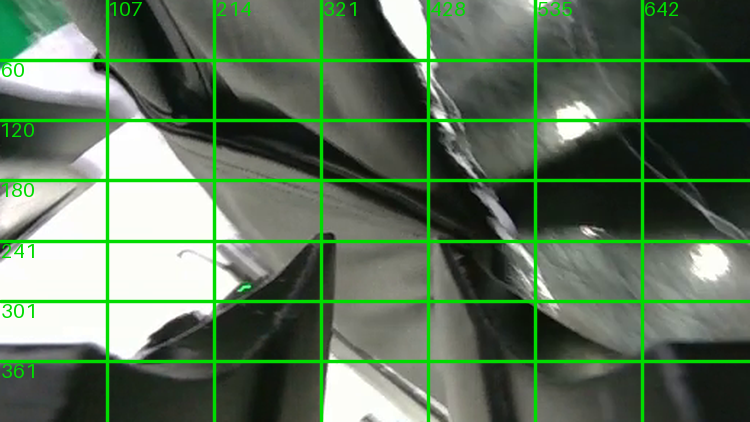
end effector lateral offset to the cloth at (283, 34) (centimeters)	2.2 left
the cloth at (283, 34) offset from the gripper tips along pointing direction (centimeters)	2.5
